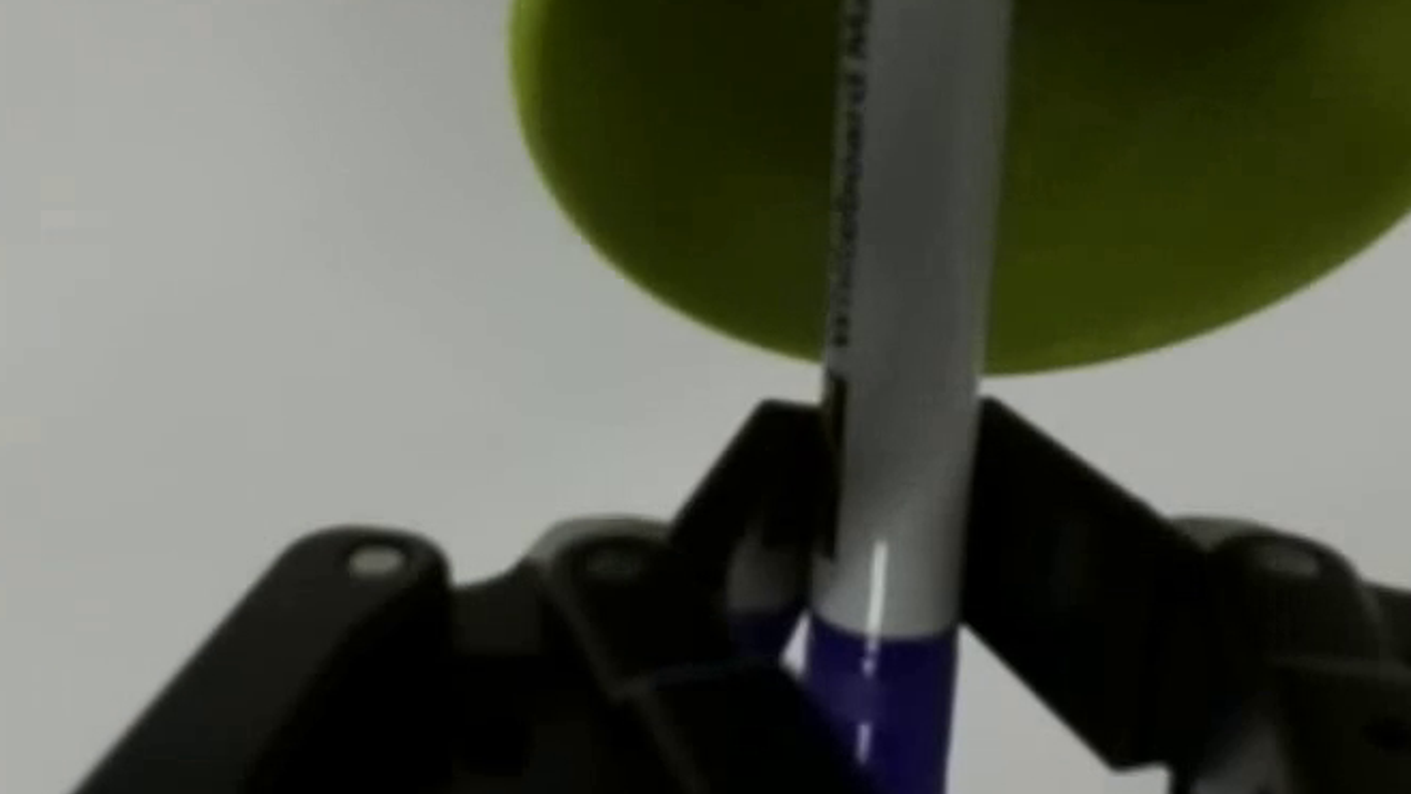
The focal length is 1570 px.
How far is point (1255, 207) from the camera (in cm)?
16.3
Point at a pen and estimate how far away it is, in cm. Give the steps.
Location: (925, 149)
Edge pixels: (834, 239), (994, 253)
Apparent size = sqrt((994 - 834)**2 + (253 - 239)**2) = 161 px
Real size ~ 1.5 cm
Depth = focal length * real size / apparent size = 1570 * 1.5 / 161 = 14.6 cm
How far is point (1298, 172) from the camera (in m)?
0.160
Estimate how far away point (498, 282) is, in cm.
31.9
